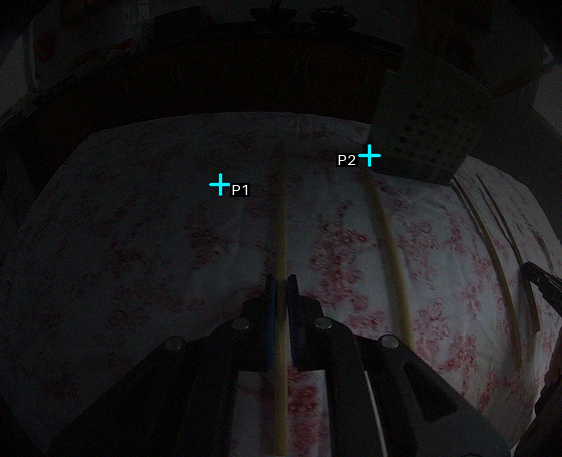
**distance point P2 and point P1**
16.5 cm

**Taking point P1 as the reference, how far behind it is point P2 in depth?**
3.9 cm

